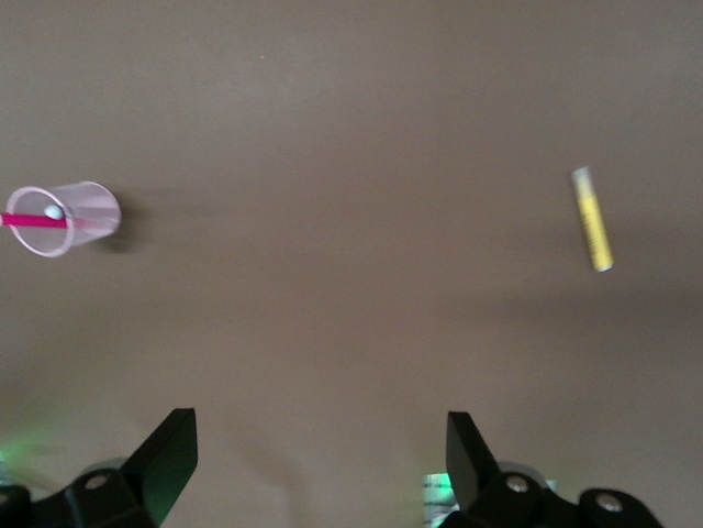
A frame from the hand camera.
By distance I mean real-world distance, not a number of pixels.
straight-line distance the point at (266, 271) to the point at (112, 182): 10.2 inches
less depth (the point at (154, 359) vs the point at (221, 154)): the point at (221, 154)
camera-to-point at (599, 21) distance: 18.1 inches
the point at (266, 271) z distance from camera: 24.4 inches
range to the point at (112, 182): 24.2 inches
the point at (419, 307) camera depth: 23.5 inches
range the point at (154, 359) to the point at (221, 154): 14.3 inches
depth at the point at (445, 380): 24.7 inches
